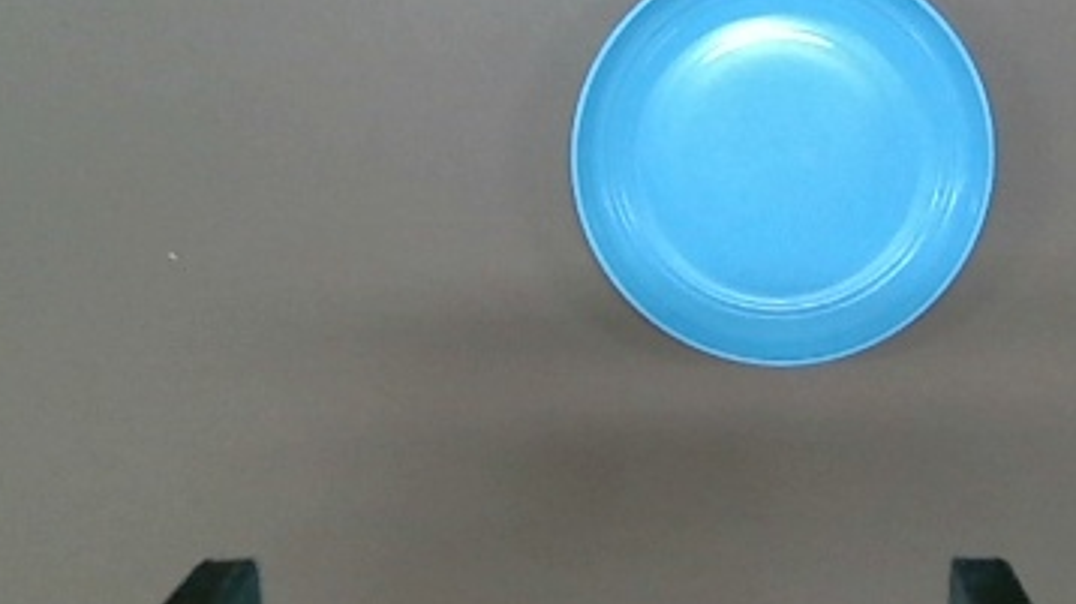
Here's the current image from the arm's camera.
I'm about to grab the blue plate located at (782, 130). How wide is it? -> I'd say 7.7 inches.
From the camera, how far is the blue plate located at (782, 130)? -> Roughly 22.1 inches from the viewpoint.
